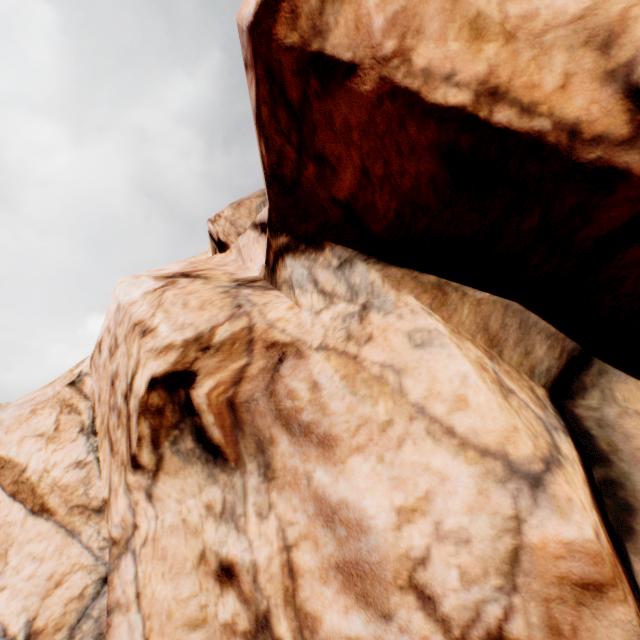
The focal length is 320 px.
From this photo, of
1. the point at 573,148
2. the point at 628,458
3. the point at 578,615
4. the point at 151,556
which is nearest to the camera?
the point at 578,615

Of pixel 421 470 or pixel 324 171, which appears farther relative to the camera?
pixel 324 171

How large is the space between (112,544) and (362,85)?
7353mm

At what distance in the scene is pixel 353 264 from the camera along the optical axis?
170 inches

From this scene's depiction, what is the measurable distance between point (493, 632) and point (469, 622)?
16 cm

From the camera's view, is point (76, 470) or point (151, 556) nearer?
point (151, 556)

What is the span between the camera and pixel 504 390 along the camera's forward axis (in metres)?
3.16

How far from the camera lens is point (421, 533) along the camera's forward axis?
2.70m

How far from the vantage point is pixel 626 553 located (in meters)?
2.62

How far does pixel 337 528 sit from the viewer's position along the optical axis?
3115 mm

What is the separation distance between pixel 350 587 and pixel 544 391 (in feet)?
9.64

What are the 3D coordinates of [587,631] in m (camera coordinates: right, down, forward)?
(1.73, 2.01, 2.07)

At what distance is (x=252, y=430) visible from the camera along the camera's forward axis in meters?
3.68

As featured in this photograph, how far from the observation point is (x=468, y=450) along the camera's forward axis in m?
2.68

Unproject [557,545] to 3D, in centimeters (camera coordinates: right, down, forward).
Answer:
(165, 157, 222)

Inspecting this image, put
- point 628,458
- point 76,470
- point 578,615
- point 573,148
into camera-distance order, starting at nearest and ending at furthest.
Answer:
1. point 578,615
2. point 573,148
3. point 628,458
4. point 76,470

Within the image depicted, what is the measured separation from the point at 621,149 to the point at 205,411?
4.86 metres

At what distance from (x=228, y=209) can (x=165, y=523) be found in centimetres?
1531

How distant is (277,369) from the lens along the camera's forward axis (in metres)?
3.94

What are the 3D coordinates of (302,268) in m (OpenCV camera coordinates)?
(-0.26, -0.77, 4.78)

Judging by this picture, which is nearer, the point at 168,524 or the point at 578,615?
the point at 578,615

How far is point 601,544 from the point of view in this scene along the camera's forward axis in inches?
86.2

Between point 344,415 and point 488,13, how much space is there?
13.2ft
